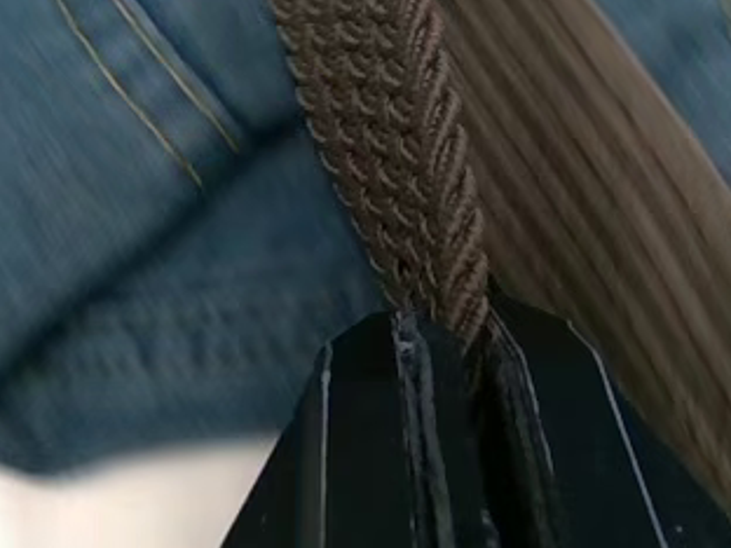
depth reading for pixel [235, 544]: 64 millimetres
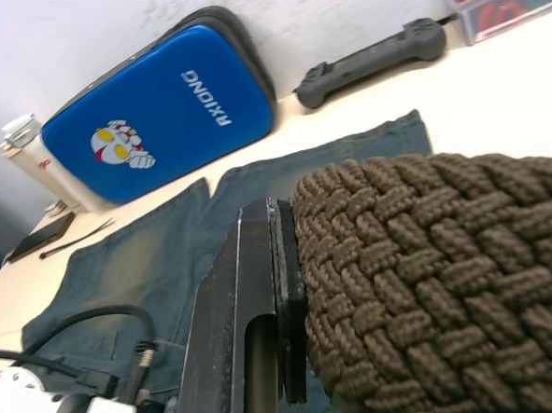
depth reading for pixel [319, 32]: 602 millimetres
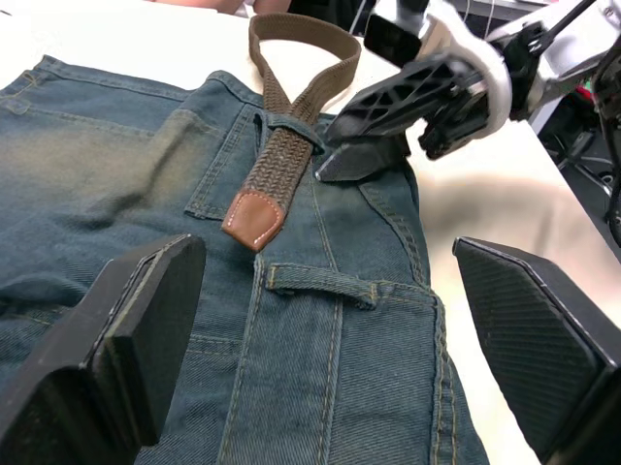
depth reading for pixel [513, 93]: 228 millimetres
